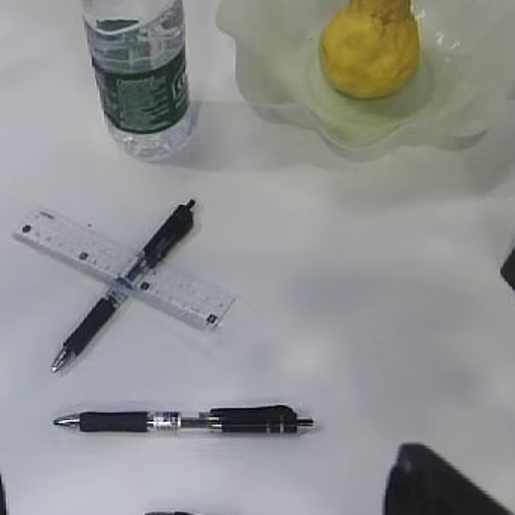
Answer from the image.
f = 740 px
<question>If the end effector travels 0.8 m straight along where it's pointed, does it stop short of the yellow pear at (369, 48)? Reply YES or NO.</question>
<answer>NO</answer>
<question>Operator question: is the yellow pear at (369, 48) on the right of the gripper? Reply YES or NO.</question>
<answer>YES</answer>
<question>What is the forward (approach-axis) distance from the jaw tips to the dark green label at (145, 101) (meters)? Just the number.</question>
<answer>0.381</answer>
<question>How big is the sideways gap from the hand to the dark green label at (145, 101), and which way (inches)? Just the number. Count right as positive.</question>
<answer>-0.8</answer>
